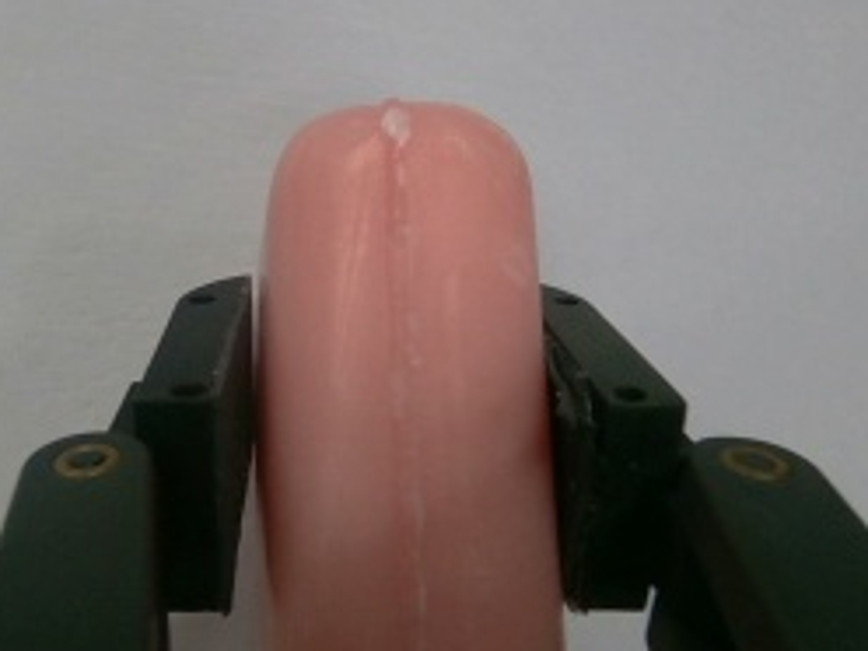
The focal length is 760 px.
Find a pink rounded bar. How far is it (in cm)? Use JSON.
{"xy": [407, 509], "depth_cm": 7.7}
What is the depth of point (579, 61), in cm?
14.7
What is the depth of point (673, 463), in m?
0.077
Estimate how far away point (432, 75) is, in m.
0.143
